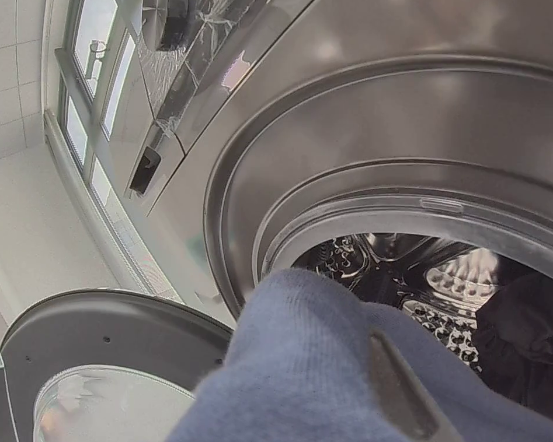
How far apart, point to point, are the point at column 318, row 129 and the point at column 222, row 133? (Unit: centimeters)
7.9
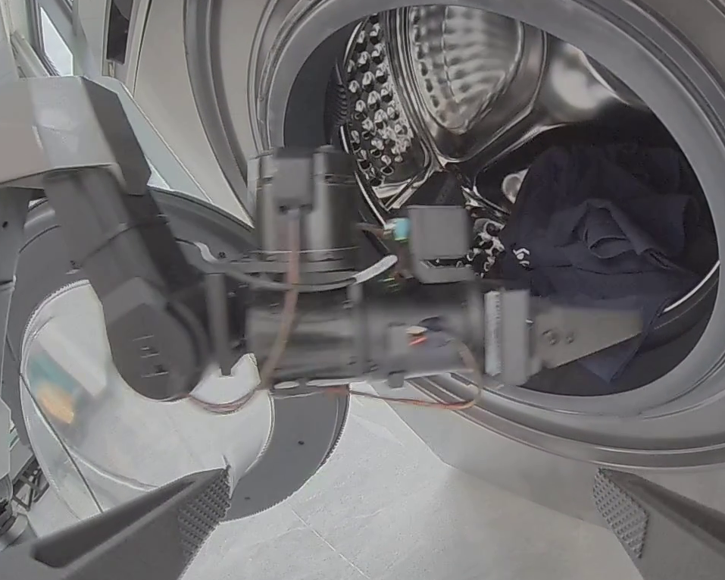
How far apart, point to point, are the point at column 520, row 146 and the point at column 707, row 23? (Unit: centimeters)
40.4
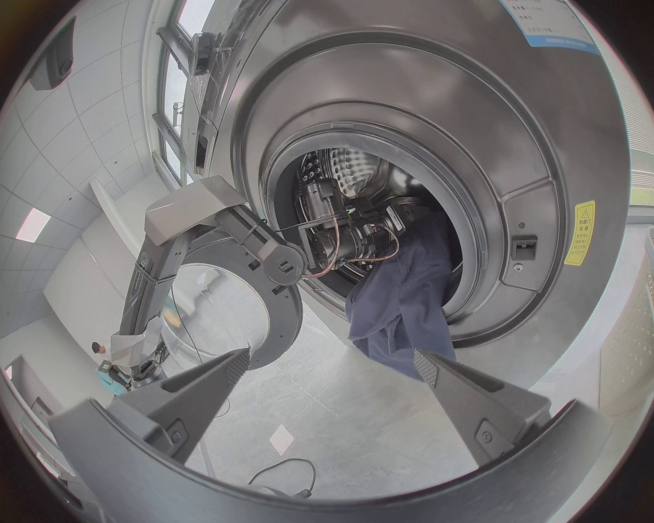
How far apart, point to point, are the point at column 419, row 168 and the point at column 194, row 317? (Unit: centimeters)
52.3
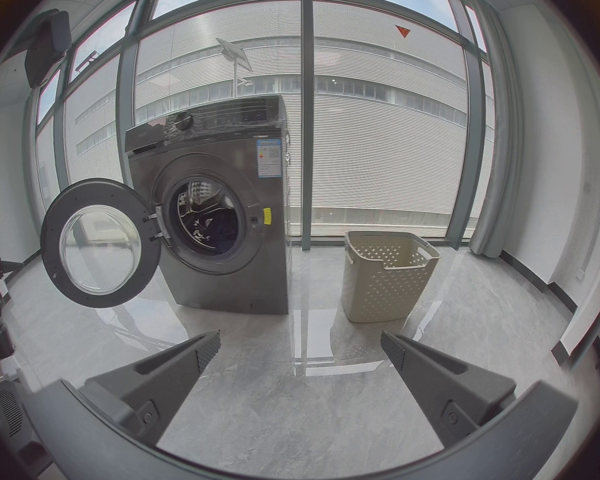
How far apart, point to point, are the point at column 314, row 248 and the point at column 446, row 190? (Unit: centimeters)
132.6
